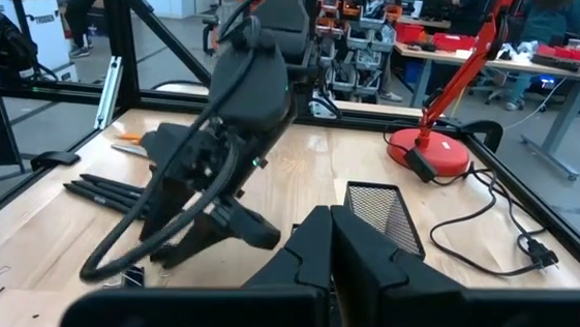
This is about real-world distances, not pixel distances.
Q: Please give distance of point (378, 99) from point (206, 142).
A: 7.4 ft.
Q: which one closer to camera, point (296, 243) or point (206, 142)?
A: Point (296, 243).
Q: What margin of depth does point (346, 10) have over point (214, 144)?
A: 5.8 ft.
